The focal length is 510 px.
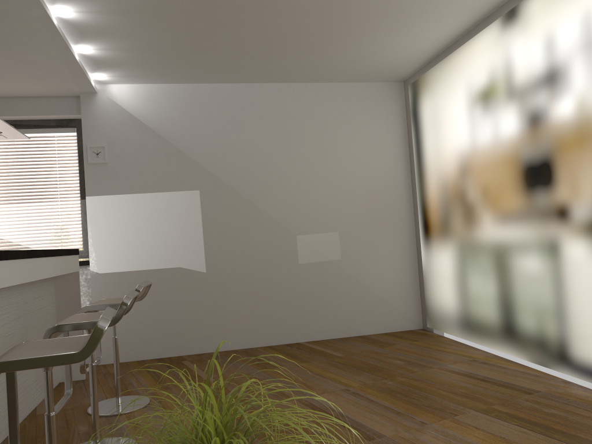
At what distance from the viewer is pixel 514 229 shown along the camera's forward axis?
3901 mm

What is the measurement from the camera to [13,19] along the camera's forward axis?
3402 mm

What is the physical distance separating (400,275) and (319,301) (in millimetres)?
946

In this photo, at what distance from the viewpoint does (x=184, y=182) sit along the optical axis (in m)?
5.21

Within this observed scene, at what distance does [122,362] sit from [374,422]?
2.99 metres

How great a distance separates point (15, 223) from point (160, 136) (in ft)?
5.59

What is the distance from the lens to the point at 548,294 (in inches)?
141

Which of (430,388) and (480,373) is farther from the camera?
(480,373)

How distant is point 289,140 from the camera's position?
545 cm

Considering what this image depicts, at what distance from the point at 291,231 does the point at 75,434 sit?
2894 millimetres

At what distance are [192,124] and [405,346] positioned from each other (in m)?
3.05

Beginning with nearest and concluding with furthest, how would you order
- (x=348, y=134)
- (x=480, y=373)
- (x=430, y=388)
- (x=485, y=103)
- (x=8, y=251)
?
1. (x=8, y=251)
2. (x=430, y=388)
3. (x=480, y=373)
4. (x=485, y=103)
5. (x=348, y=134)

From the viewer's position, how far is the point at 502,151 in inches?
157

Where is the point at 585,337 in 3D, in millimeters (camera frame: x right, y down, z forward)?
(1841, 736, 3256)

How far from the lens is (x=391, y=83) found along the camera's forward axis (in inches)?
225

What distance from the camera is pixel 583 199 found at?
126 inches

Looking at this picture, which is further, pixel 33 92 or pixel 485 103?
pixel 33 92

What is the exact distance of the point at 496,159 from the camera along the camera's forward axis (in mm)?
4078

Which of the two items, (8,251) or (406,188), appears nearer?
(8,251)

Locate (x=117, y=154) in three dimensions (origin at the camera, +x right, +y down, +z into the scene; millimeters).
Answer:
(-1773, -675, 5096)

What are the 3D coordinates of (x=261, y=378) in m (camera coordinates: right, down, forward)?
(-0.27, 1.24, 4.06)

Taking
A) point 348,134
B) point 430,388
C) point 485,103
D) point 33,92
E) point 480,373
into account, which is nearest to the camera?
point 430,388

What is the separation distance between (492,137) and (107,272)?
3.73 metres
